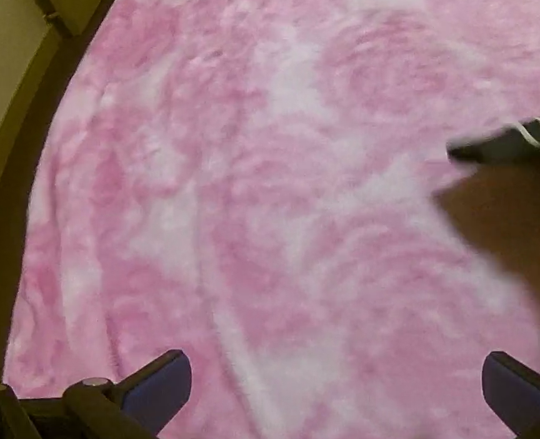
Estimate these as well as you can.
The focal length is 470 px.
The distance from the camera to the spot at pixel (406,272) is twenty-five centimetres.
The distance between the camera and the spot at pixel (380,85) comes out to thirty-three centimetres.
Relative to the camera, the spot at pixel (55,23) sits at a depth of one hundred thirty-eight centimetres.
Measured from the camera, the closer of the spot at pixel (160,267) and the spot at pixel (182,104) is the spot at pixel (160,267).
